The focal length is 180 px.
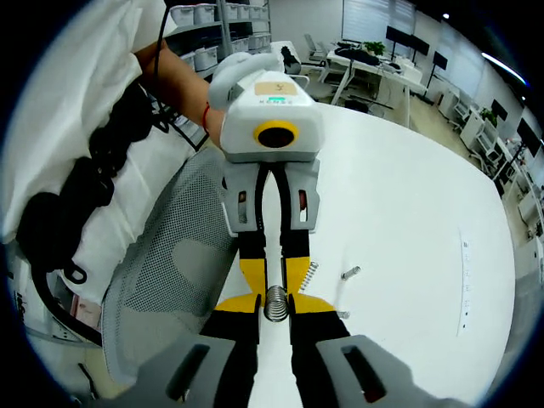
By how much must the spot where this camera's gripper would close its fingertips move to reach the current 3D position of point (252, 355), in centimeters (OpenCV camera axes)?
(-1.2, -0.9, -7.6)

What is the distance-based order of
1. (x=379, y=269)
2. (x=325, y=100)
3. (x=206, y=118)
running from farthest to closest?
(x=325, y=100) > (x=379, y=269) > (x=206, y=118)

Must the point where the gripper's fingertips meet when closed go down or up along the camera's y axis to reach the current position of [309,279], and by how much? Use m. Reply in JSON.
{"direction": "down", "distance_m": 0.060}

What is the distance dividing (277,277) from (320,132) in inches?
10.21

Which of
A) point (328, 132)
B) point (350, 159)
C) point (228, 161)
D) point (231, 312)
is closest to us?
point (231, 312)

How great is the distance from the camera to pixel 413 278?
0.894 feet

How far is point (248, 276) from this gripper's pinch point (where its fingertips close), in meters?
0.031

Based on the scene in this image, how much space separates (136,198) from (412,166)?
66.0cm

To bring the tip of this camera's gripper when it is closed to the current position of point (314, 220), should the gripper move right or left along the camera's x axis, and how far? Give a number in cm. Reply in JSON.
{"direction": "right", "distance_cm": 2.9}

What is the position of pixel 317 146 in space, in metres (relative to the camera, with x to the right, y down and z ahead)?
(0.031, -0.047, 0.124)

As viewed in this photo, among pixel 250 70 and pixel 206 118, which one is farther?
pixel 206 118

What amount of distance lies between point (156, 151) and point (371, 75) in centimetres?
300.1

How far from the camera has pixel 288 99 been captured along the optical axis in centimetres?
9.1

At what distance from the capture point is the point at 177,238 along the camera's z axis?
27.6cm

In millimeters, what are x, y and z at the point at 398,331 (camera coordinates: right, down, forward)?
(235, 233, 222)

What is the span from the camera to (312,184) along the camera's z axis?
153 millimetres

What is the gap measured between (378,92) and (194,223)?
289.6 cm

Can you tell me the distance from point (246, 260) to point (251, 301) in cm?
5.1

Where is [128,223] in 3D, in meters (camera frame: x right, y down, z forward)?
(-0.160, 0.015, 0.147)

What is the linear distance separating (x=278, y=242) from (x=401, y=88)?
2905mm

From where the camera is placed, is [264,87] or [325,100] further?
[325,100]

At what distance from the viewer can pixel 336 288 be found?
285mm

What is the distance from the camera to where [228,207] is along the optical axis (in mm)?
147

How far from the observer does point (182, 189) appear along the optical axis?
10.79 inches

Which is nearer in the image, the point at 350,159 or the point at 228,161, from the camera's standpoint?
the point at 228,161

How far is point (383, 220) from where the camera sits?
34.7 centimetres

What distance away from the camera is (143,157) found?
159mm
